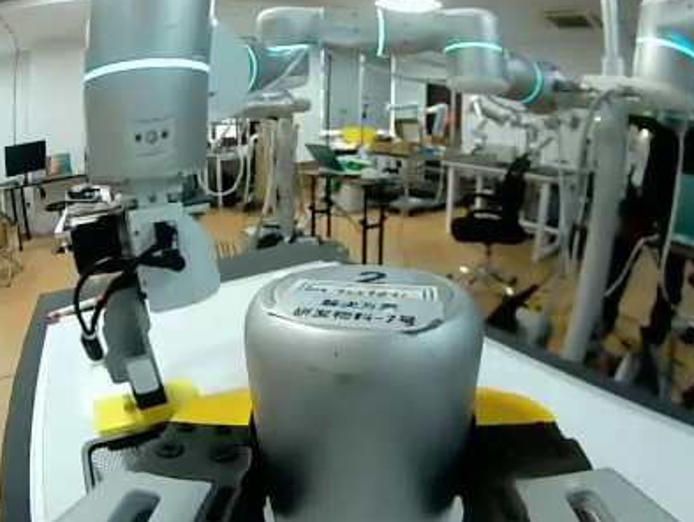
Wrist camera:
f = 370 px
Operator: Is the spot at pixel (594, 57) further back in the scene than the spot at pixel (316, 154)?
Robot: Yes
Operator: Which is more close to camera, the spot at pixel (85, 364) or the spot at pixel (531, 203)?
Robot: spot at pixel (85, 364)
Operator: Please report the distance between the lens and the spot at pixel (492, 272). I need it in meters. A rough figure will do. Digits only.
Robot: 2.5
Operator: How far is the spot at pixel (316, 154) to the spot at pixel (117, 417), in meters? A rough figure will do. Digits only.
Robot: 2.6
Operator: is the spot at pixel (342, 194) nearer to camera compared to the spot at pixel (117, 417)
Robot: No
